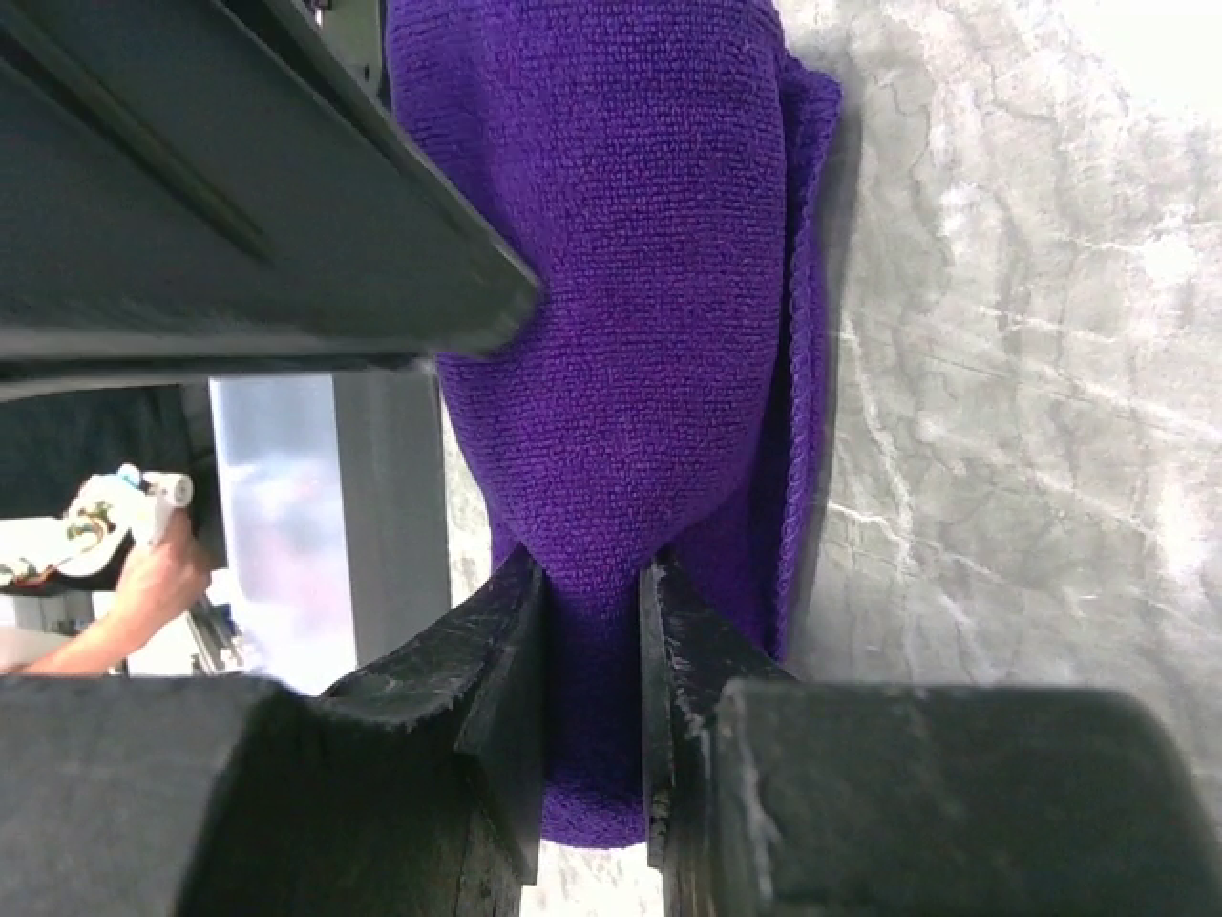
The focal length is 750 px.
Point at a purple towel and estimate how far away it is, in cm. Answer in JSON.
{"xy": [638, 142], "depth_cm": 10.6}
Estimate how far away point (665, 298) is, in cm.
11.3
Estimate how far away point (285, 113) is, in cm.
8.9
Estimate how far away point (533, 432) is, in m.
0.12
